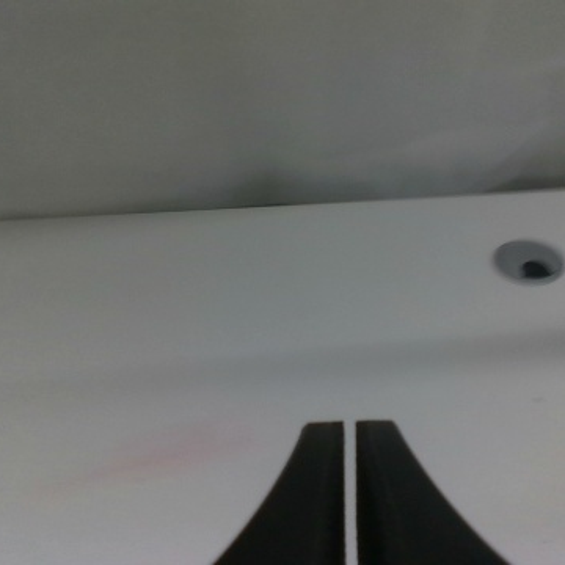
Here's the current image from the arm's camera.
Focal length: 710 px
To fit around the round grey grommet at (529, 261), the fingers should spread 5.6 centimetres.
